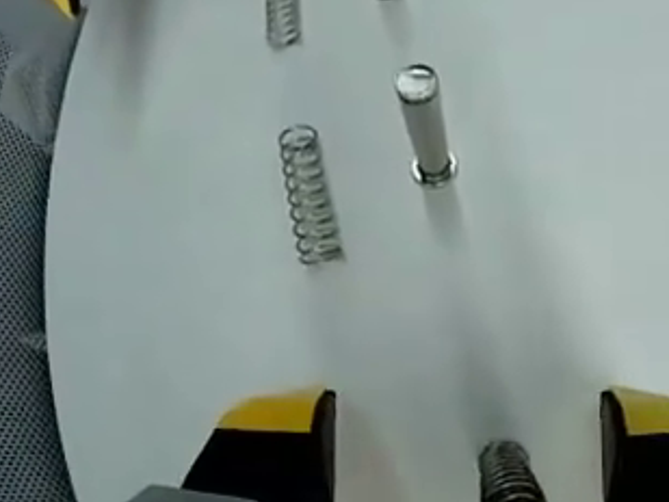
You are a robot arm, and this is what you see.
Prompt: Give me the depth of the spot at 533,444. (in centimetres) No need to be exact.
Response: About 13 cm.

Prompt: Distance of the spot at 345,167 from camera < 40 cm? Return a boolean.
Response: True

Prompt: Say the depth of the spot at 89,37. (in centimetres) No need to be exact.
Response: About 27 cm.

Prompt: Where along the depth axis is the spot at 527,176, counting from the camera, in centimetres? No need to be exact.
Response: About 16 cm.

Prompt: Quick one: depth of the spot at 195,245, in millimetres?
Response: About 189 mm.

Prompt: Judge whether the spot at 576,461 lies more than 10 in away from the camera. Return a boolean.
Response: False

